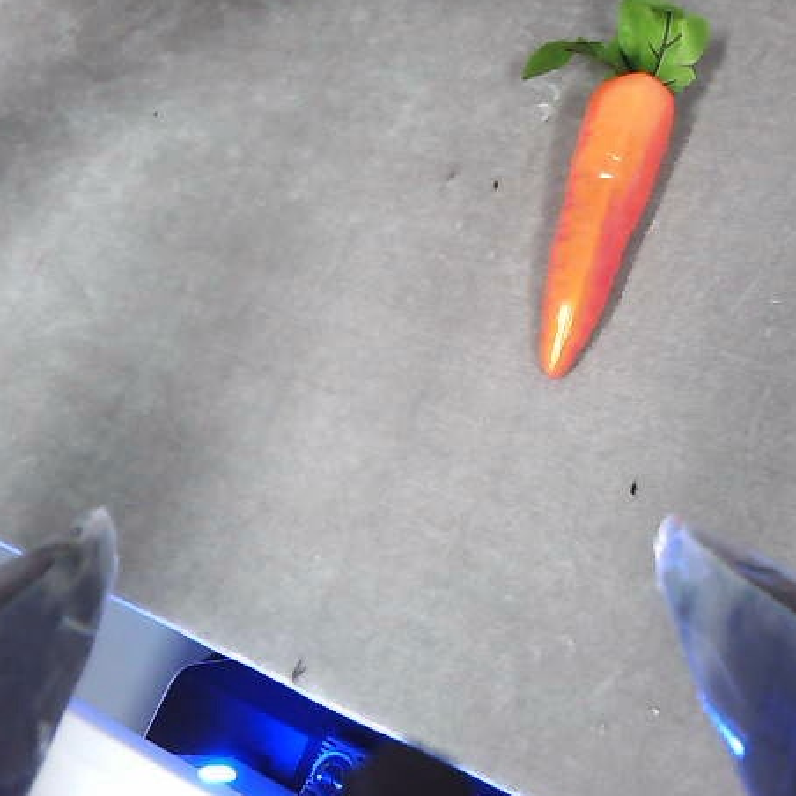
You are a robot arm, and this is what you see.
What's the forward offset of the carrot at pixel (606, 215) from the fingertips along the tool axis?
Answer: approximately 23.4 centimetres
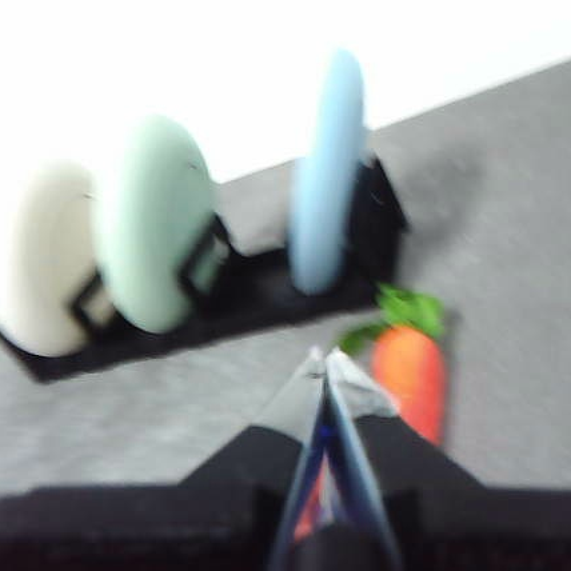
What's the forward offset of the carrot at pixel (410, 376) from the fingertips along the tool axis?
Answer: approximately 19.2 centimetres
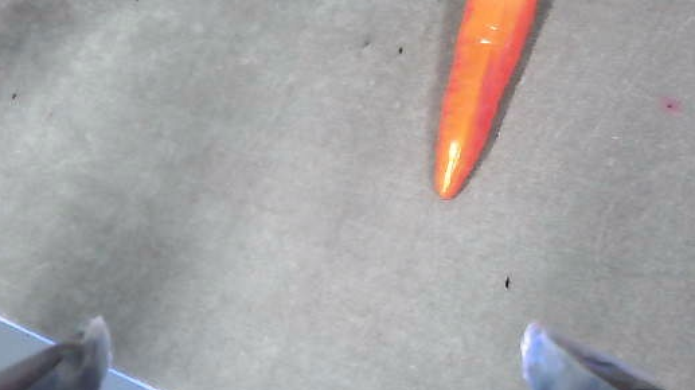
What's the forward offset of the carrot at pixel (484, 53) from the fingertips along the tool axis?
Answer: approximately 23.9 centimetres
